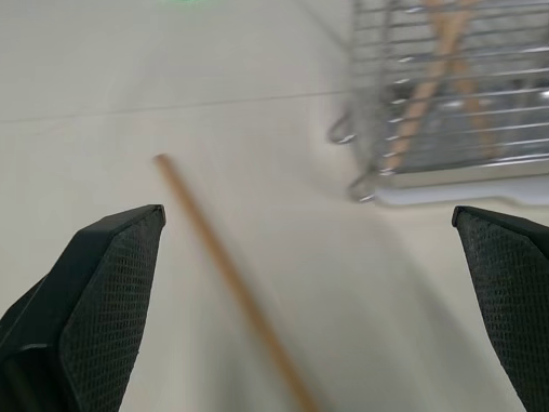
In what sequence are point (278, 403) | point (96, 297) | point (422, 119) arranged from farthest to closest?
1. point (422, 119)
2. point (278, 403)
3. point (96, 297)

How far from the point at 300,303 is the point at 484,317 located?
11.3 centimetres

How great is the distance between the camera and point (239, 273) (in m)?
0.210

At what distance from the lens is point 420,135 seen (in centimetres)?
23.5

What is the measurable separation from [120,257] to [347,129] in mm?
235

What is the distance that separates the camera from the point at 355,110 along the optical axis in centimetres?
29.3

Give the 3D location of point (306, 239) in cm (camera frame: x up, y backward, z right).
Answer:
(-1.7, -22.4, 1.7)

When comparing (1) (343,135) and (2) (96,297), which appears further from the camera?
(1) (343,135)

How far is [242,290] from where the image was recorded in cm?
20.3

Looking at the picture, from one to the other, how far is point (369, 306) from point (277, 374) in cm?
5.1

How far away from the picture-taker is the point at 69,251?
0.070 m

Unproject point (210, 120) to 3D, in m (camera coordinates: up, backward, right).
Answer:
(0.062, -0.307, -0.047)

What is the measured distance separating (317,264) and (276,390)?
0.064 m

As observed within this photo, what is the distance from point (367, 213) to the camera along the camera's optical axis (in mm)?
235

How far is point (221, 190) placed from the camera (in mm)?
253

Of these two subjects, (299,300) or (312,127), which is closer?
(299,300)

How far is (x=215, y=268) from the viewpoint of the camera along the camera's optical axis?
0.213 meters

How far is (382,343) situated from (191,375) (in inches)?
3.13

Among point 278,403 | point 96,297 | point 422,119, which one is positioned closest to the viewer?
point 96,297

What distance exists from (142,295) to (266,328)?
11.0cm

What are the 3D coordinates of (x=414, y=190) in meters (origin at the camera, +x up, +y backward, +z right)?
(0.009, -0.245, 0.080)

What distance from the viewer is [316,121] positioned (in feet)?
0.977
